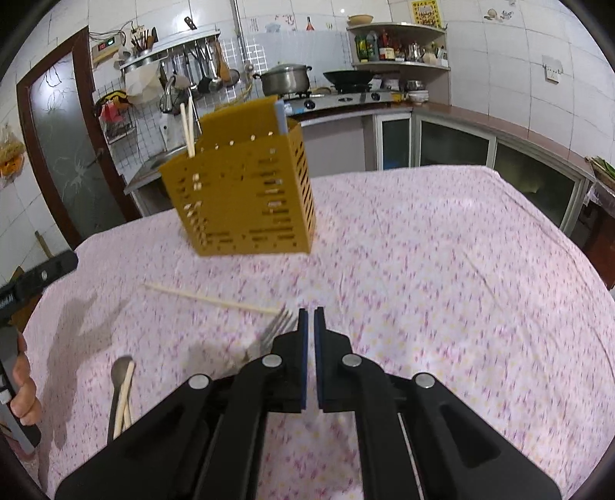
Say the depth of the holder located at column 238, row 192. Report lengths in meters. Round it. Tell me briefly.
=> 0.22 meters or so.
How much deeper does the spot at pixel column 180, row 89 sit in the image than the spot at pixel column 483, row 266 in meters? Round it. Tell me briefly.
=> Around 0.66 meters deeper.
What's the camera depth reading for the spot at pixel column 178, row 118 in meters? Round it. Tell me briefly.
=> Roughly 1.06 meters from the viewpoint.
what is distance of the spot at pixel column 297, row 69 to the camera
Report lengths in meters. Round it. Tell me briefly.
=> 0.90 meters from the camera.
Depth to the spot at pixel column 391, row 136, please. Report lengths in meters. Round it. Answer in a sentence.
=> Its depth is about 1.17 meters.
what is distance of the spot at pixel column 157, row 301 to the camera
Report lengths in meters. Round it. Answer in a sentence.
=> It's roughly 0.23 meters from the lens.
what is distance of the spot at pixel column 137, row 397 to the camera
Report lengths in meters. Round it. Tell me briefly.
=> Close to 0.14 meters.
